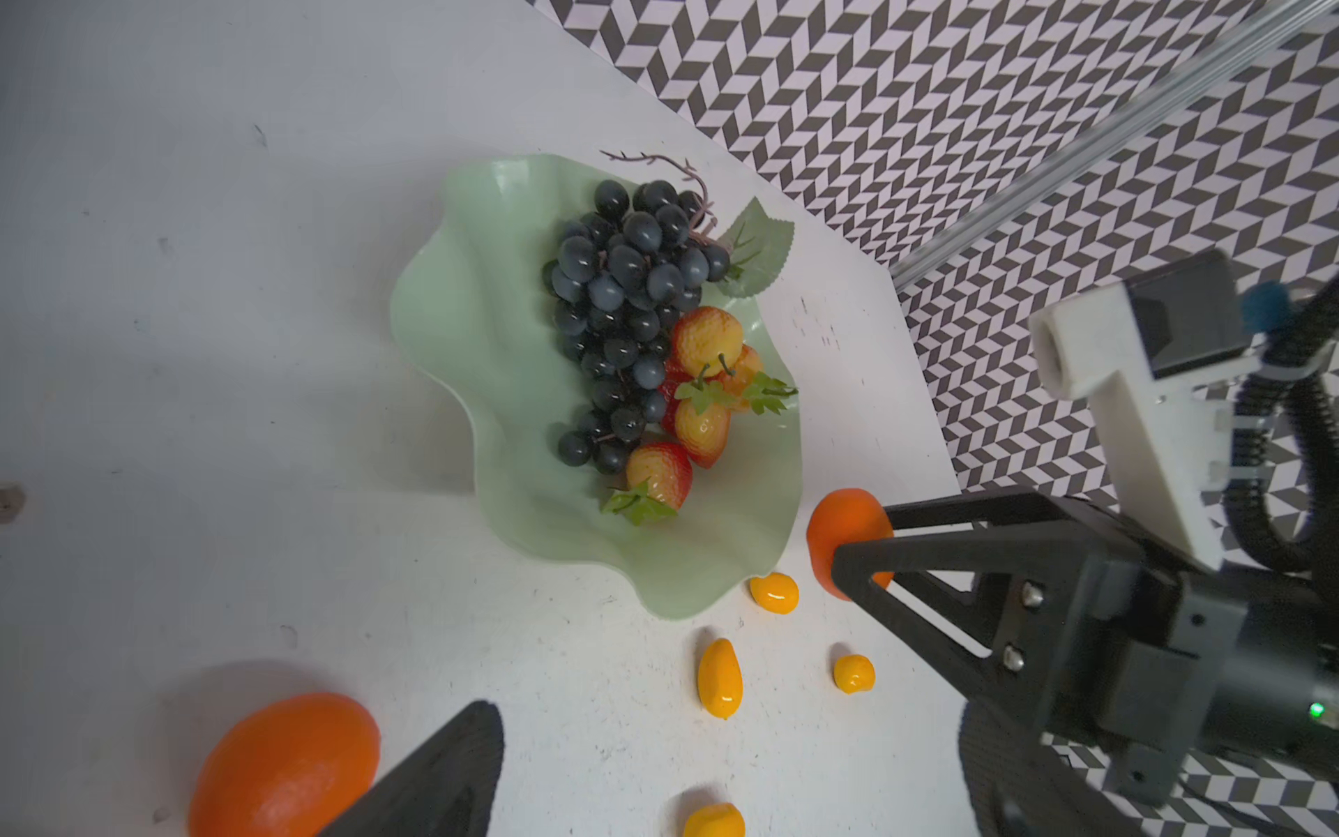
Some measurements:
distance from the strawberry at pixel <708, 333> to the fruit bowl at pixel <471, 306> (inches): 4
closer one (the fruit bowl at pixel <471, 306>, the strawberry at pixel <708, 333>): fruit bowl
